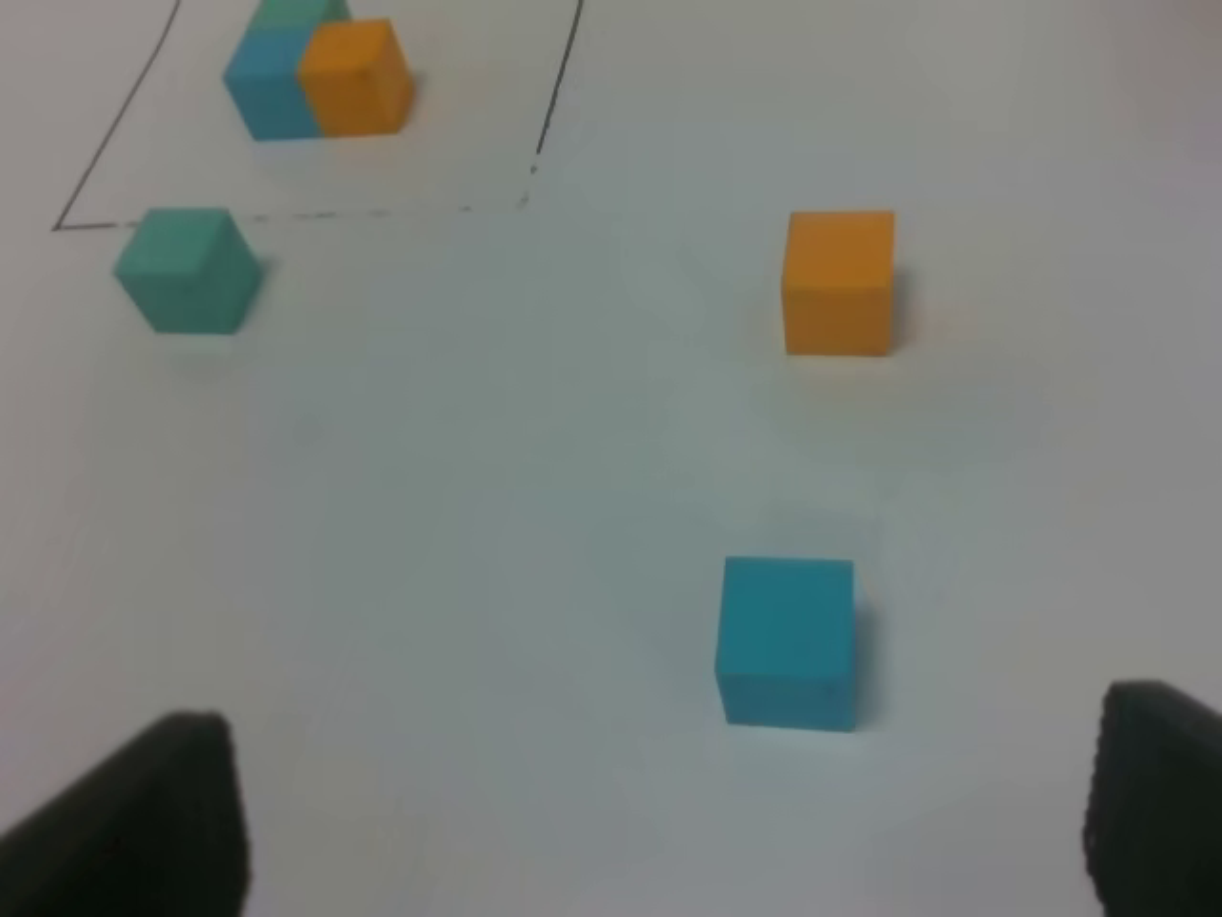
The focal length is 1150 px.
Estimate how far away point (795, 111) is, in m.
0.57
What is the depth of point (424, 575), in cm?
43.9
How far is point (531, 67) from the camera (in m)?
0.63
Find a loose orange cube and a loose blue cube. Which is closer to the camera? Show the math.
Loose orange cube: pixel (839, 283), depth ≈ 43.3 cm
Loose blue cube: pixel (787, 642), depth ≈ 35.3 cm
Compare the depths: 35.3 < 43.3
Answer: loose blue cube
